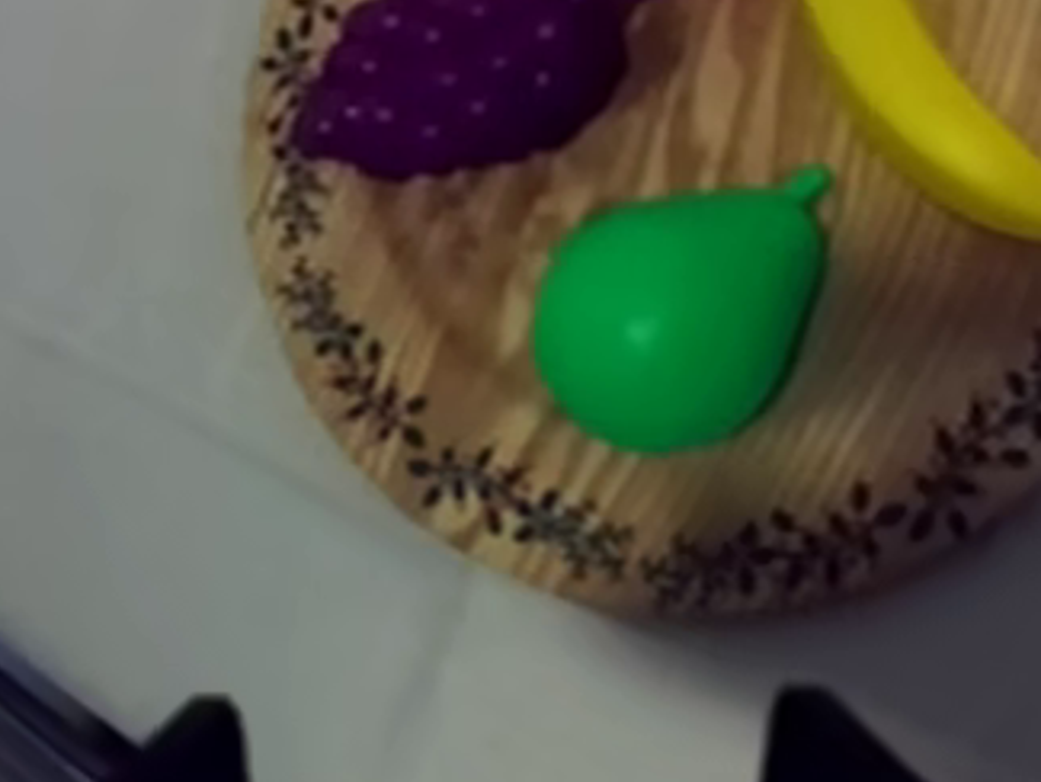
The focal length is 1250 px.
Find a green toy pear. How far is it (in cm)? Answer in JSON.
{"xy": [683, 277], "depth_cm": 29.6}
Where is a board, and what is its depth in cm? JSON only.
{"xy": [981, 338], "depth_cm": 30.6}
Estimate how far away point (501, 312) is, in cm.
37.3
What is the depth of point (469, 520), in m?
0.369
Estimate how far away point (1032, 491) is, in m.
0.310
